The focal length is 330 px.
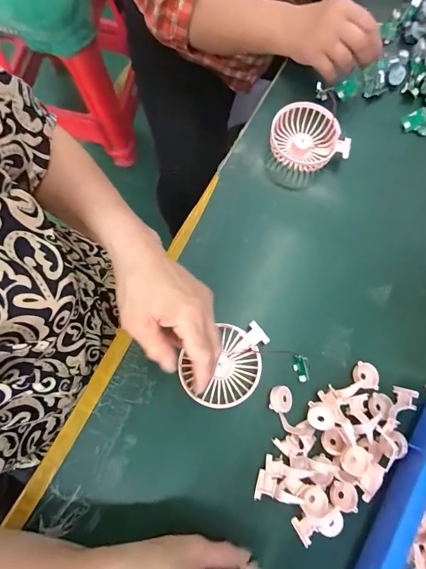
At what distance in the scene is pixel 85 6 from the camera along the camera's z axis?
0.81 m

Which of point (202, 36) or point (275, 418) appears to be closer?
point (275, 418)

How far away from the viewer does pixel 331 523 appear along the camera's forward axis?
1.110ft

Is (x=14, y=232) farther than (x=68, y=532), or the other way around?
(x=68, y=532)

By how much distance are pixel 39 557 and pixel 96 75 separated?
1019 mm

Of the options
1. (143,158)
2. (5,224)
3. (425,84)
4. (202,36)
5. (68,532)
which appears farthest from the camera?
(143,158)

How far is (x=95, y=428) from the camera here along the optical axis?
15.03 inches

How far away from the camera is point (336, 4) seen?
15.88 inches

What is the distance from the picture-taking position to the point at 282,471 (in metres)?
0.35

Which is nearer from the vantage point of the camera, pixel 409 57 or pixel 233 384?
pixel 233 384

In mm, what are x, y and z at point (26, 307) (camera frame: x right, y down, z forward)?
(-144, 20, 270)

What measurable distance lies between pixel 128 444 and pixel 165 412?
0.05 meters

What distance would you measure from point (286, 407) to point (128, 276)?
22.3 centimetres

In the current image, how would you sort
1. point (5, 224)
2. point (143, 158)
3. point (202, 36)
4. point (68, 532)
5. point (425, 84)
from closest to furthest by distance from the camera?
point (5, 224)
point (68, 532)
point (425, 84)
point (202, 36)
point (143, 158)

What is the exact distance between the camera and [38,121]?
307 millimetres

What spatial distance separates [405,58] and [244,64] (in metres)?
0.35

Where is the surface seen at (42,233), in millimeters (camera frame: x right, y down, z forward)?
(-141, -41, 290)

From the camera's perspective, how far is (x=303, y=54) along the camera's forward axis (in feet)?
1.45

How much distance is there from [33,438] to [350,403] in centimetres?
35.0

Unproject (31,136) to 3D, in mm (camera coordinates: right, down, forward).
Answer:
(-158, -129, 308)

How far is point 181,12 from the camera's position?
0.51 metres

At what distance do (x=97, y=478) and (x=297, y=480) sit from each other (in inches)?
8.55

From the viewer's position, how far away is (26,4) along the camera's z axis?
2.568ft
